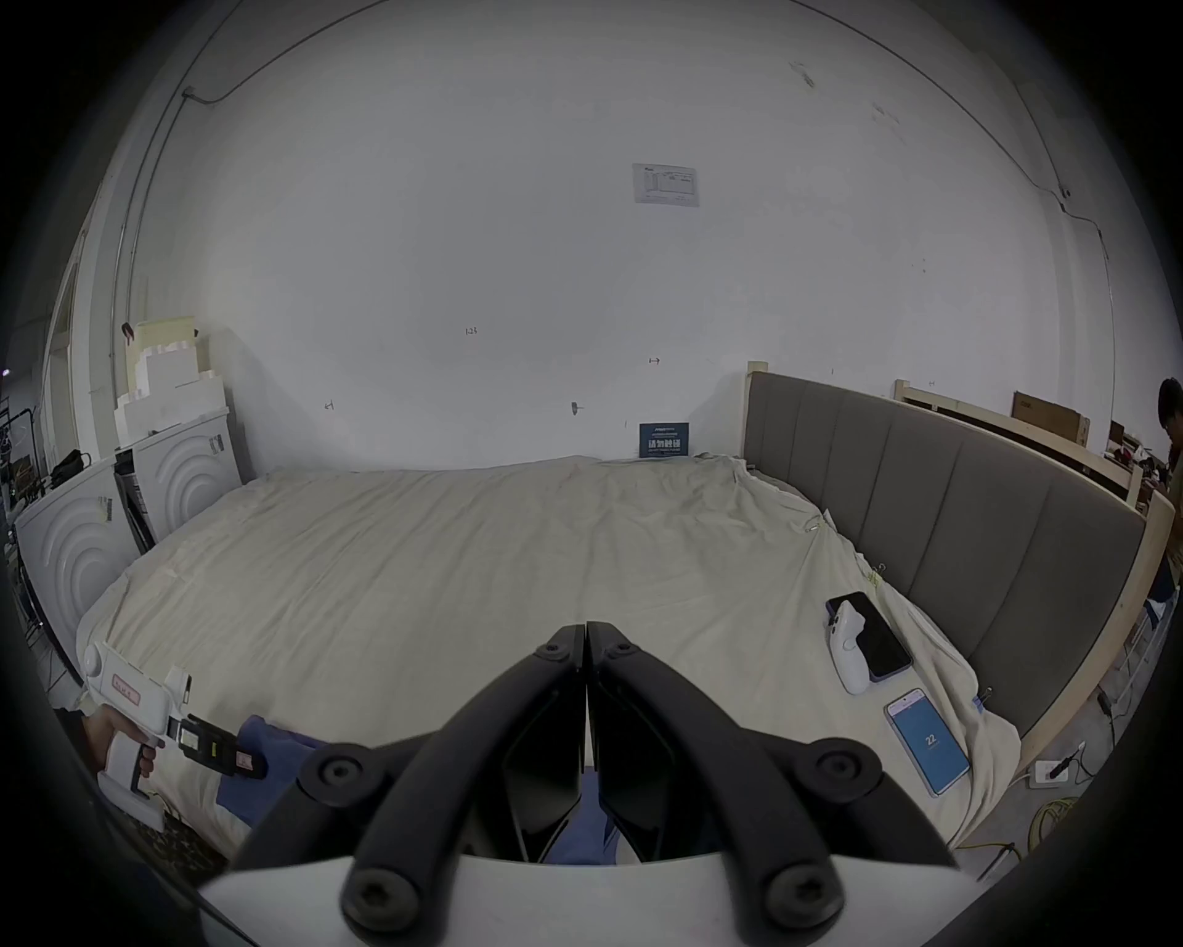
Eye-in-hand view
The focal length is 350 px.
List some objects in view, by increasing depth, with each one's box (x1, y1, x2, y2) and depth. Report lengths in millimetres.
white handheld controller: [828, 600, 870, 695], 324 mm
white paper notice: [633, 163, 699, 207], 904 mm
dark blue sign: [639, 422, 689, 458], 1216 mm

